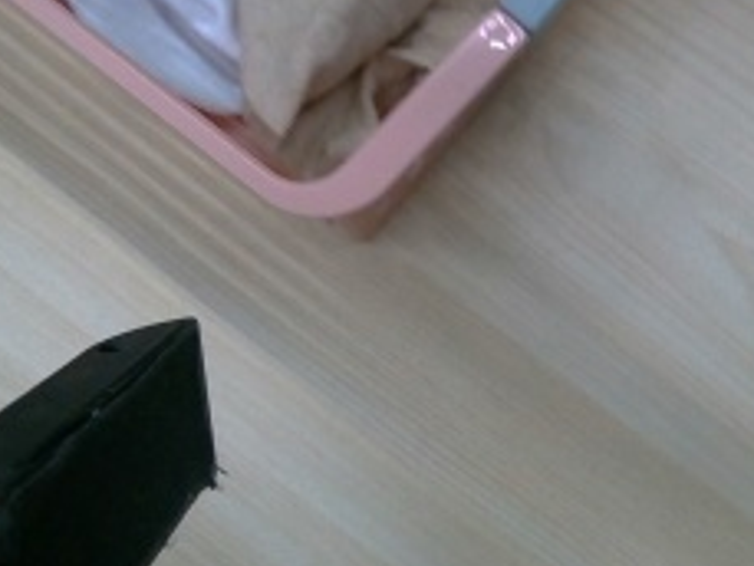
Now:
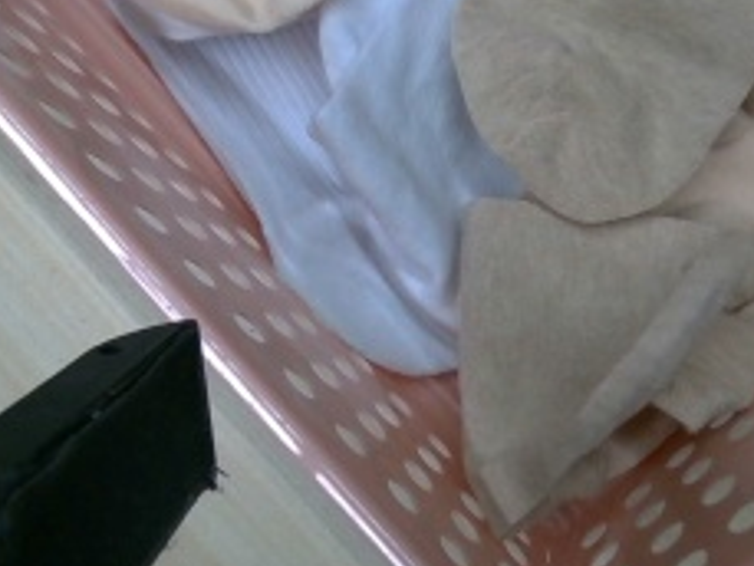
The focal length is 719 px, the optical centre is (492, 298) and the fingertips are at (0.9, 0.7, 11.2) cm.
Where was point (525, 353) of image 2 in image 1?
[293, 40]
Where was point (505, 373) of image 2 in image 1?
[276, 53]
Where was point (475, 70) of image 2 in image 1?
out of view
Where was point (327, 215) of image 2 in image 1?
out of view
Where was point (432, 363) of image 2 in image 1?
[234, 102]
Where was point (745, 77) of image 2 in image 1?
out of view
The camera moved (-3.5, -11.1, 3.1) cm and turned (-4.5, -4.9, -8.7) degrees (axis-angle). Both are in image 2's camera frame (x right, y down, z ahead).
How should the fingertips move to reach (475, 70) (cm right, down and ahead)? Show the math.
Match in image 1: out of view, so can't triangulate
Depth ≈ 18.0 cm
Right of the camera = (x - centre x) × depth / focal length = (475 - 492) × 18.0 / 719 = -0.4 cm
Down from the camera = (y - centre y) × depth / focal length = (70 - 298) × 18.0 / 719 = -5.7 cm
From the fingertips = (right, down, depth) - fingertips = (-0.4, -5.7, 18.0) - (0.9, 0.7, 11.2) = (-1.3, -6.4, 6.8) cm
Between the fingers? no
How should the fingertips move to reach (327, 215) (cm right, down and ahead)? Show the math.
Match in image 1: out of view, so can't triangulate
Depth ≈ 19.6 cm
Right of the camera = (x - centre x) × depth / focal length = (327 - 492) × 19.6 / 719 = -4.5 cm
Down from the camera = (y - centre y) × depth / focal length = (215 - 298) × 19.6 / 719 = -2.3 cm
From the fingertips = (right, down, depth) - fingertips = (-4.5, -2.3, 19.6) - (0.9, 0.7, 11.2) = (-5.4, -3.0, 8.4) cm
Between the fingers? no
